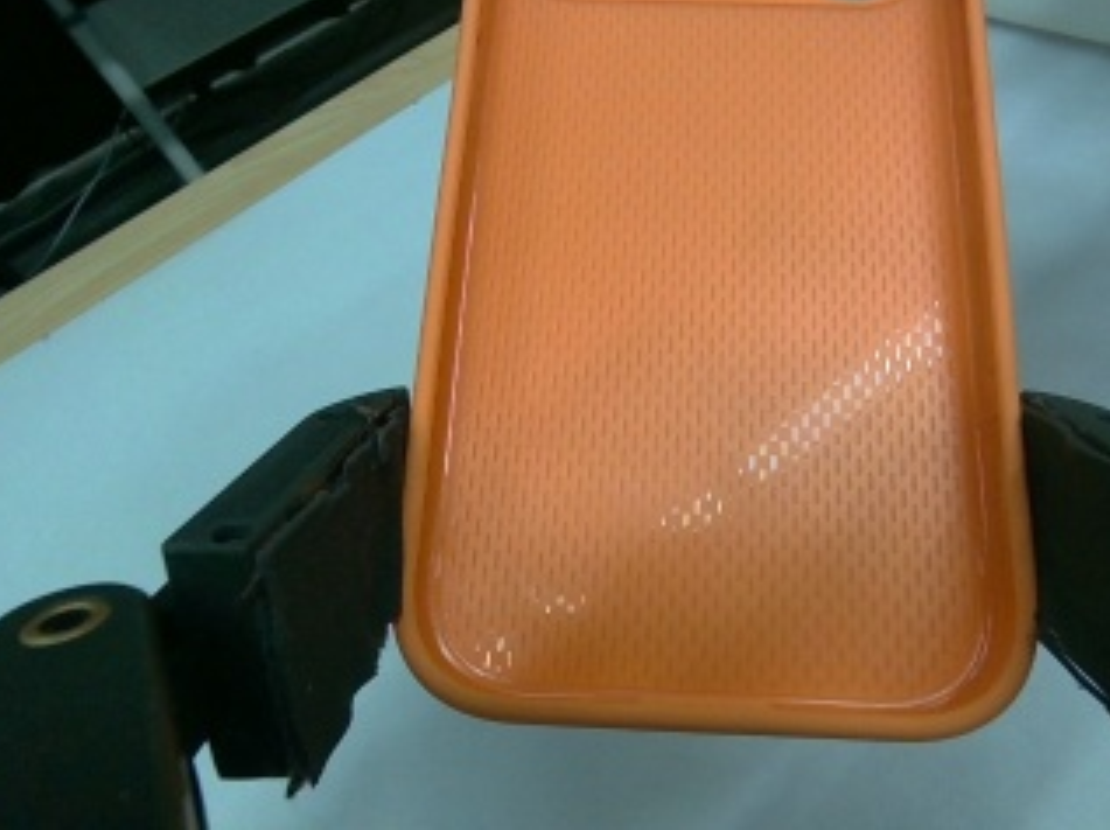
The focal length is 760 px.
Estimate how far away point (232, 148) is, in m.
1.67
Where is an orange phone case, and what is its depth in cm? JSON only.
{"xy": [716, 509], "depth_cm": 9.3}
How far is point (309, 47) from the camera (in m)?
1.90
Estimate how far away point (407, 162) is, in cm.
35.2
